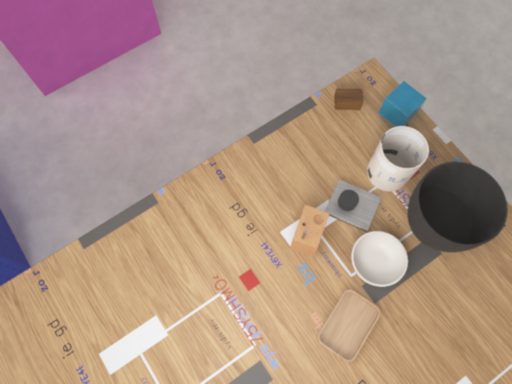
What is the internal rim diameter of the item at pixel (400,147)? about 7.9 cm
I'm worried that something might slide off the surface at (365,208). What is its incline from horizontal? about 0 deg
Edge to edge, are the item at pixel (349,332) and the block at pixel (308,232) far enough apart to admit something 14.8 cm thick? nope
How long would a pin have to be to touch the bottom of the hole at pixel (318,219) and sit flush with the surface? about 0.6 cm
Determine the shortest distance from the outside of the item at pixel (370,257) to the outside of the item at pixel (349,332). about 2.5 cm
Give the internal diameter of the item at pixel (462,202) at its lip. about 14.5 cm
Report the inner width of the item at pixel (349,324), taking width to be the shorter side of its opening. about 6.6 cm
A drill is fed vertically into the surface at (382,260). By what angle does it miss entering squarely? about 0 deg
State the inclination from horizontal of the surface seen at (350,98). about 0 deg
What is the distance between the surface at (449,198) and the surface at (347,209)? about 20.0 cm
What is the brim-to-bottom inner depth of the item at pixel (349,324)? about 1.2 cm
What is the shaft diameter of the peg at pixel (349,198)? about 3.7 cm
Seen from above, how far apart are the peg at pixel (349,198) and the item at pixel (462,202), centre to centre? about 17.7 cm
